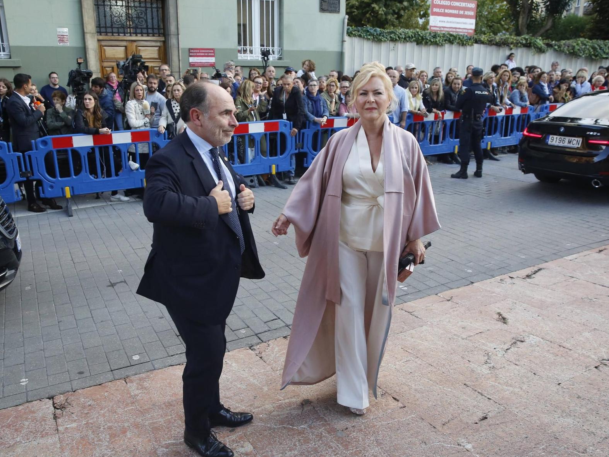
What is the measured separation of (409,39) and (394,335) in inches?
561

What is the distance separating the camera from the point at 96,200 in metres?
8.42

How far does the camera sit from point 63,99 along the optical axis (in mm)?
8523

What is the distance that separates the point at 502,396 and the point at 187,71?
29.9ft

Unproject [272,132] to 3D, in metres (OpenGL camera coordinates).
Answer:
(-0.55, 1.65, -9.40)

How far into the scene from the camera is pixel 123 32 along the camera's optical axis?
1260 cm

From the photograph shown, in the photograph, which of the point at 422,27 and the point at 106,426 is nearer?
the point at 106,426

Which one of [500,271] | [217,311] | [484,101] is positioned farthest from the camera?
[484,101]

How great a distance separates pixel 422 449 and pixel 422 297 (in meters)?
2.15

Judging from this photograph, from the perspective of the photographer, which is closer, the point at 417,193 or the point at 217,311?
the point at 217,311

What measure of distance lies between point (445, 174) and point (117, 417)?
8.68 m

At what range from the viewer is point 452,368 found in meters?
3.77

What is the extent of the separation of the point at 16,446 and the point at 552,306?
421 centimetres

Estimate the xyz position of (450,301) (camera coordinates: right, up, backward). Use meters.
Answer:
(1.31, -0.65, -4.90)

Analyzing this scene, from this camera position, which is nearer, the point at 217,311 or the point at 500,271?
the point at 217,311

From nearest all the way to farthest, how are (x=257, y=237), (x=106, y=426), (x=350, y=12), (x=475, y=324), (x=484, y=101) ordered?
(x=106, y=426) < (x=475, y=324) < (x=257, y=237) < (x=484, y=101) < (x=350, y=12)

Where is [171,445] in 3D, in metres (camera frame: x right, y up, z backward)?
(-0.73, -1.18, -2.94)

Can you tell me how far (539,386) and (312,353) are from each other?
59.8 inches

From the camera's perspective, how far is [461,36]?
17.8 meters

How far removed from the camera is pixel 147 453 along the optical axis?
2.87 meters

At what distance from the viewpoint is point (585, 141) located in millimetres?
8168

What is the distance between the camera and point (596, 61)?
22.2m

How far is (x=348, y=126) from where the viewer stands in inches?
417
